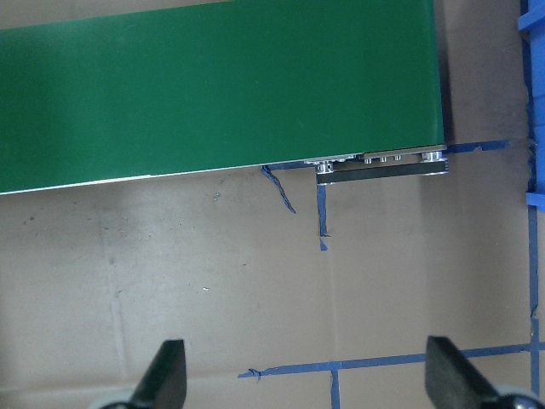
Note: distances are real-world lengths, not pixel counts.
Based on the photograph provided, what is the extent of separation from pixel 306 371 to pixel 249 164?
259 mm

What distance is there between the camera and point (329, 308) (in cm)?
45.9

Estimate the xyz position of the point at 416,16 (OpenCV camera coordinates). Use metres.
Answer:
(0.130, -0.172, 0.361)

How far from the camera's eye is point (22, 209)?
1.468ft

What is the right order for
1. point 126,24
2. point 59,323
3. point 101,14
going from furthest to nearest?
point 59,323
point 101,14
point 126,24

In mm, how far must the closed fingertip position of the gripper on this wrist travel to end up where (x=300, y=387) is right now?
346

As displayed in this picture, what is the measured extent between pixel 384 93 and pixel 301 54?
8.4cm

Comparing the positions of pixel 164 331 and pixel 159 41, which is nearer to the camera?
pixel 159 41

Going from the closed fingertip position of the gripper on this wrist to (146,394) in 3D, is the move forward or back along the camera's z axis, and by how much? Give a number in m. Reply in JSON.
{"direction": "back", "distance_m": 0.049}

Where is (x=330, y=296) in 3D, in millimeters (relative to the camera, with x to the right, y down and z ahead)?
(65, 106, 457)

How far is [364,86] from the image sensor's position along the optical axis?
366mm

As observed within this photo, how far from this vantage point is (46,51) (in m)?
0.364

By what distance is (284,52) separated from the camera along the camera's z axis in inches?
14.32

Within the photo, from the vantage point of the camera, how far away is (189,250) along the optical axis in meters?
0.452

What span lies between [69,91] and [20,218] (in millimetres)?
175

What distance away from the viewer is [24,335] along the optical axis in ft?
1.514

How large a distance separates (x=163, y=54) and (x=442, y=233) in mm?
350

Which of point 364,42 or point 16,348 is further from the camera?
point 16,348

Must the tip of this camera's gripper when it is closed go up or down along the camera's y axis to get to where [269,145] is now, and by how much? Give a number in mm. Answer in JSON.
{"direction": "up", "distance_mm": 113}

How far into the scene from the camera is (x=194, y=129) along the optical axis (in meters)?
0.369

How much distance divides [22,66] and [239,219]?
25.7cm

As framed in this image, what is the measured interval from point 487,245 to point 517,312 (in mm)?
88

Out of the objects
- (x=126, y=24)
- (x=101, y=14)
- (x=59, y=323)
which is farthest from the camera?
(x=59, y=323)

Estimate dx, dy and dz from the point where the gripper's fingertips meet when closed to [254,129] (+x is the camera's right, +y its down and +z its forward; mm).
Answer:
(-30, -127, 209)

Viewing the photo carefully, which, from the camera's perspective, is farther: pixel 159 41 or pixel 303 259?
pixel 303 259

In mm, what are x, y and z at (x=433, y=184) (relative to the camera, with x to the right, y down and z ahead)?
(178, -23, 445)

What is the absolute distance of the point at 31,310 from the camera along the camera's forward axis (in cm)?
45.9
